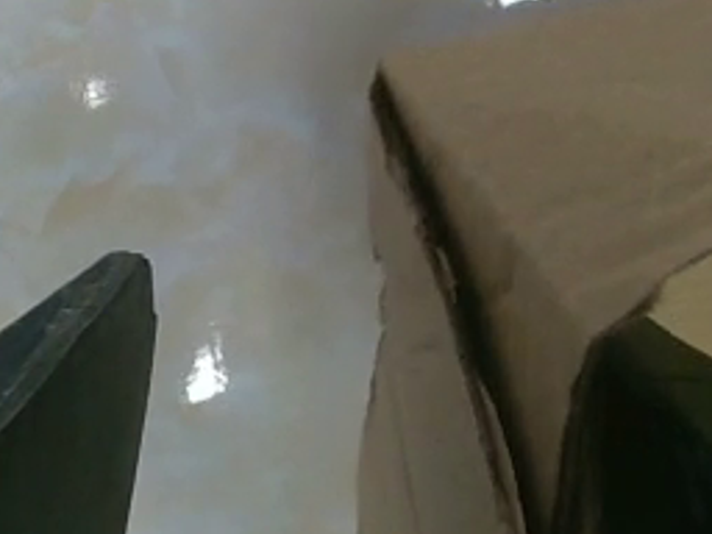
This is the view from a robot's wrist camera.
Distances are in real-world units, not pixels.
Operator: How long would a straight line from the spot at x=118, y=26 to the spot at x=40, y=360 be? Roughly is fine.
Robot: 15 cm
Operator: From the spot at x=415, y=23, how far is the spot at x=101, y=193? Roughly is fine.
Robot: 8 cm
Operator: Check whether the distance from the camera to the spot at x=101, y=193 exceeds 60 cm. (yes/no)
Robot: no
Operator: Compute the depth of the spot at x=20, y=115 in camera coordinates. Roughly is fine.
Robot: 23 cm
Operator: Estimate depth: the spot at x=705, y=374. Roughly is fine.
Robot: 10 cm
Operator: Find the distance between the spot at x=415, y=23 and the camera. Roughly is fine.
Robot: 25 cm
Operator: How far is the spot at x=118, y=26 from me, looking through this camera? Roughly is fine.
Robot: 23 cm
